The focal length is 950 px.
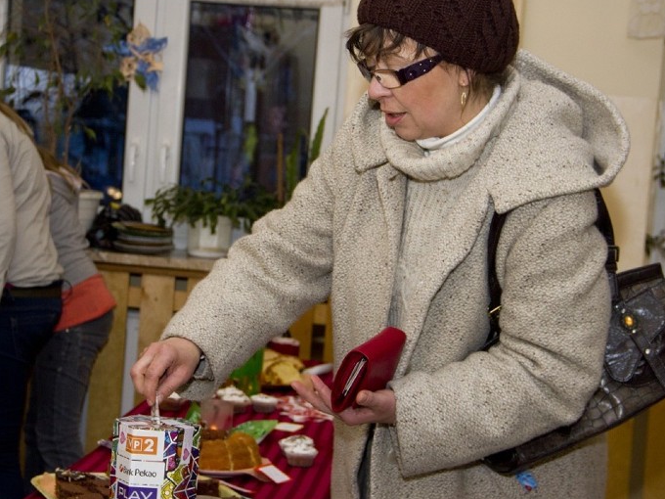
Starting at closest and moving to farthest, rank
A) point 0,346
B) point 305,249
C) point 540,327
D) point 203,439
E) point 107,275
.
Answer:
1. point 540,327
2. point 305,249
3. point 203,439
4. point 0,346
5. point 107,275

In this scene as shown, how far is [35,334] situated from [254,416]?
2.36 feet

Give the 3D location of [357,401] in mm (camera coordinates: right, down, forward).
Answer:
(33, 200, 1253)

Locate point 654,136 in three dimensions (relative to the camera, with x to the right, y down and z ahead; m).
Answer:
(1.03, -0.36, 3.06)

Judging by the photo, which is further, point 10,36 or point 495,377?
point 10,36

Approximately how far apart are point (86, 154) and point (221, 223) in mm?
758

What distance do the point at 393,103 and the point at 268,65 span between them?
2685mm

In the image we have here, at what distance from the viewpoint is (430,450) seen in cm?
130

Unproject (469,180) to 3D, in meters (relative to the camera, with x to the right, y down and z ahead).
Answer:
(0.20, -0.10, 1.40)

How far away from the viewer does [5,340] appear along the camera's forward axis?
2.69m

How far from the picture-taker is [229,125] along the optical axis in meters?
4.01

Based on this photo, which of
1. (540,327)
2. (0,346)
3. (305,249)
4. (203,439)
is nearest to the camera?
(540,327)

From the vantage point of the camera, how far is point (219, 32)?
13.0 ft

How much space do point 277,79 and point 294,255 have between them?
253 cm

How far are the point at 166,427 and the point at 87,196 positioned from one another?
269 cm

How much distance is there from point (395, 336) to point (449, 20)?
17.4 inches

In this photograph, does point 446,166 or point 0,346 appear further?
point 0,346

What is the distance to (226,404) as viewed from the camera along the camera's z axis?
2276 millimetres

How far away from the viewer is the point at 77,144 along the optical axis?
4.04 metres

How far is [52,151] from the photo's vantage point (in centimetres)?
379

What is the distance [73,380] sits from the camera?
2.99 meters

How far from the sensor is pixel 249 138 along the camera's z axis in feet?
13.0
